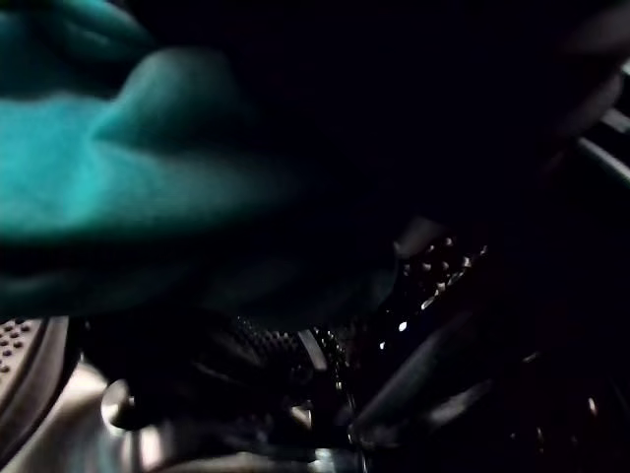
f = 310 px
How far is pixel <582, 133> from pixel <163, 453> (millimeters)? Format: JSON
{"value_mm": 156}
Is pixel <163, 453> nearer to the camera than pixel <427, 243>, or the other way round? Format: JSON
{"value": "pixel <427, 243>"}
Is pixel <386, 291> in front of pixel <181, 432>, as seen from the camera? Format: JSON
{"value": true}
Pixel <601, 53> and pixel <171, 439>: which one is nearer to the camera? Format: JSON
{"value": "pixel <601, 53>"}
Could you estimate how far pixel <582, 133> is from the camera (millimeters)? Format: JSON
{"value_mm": 58}
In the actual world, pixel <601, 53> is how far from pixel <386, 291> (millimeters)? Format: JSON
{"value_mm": 63}
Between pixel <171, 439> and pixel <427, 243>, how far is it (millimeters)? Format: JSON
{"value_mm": 118}
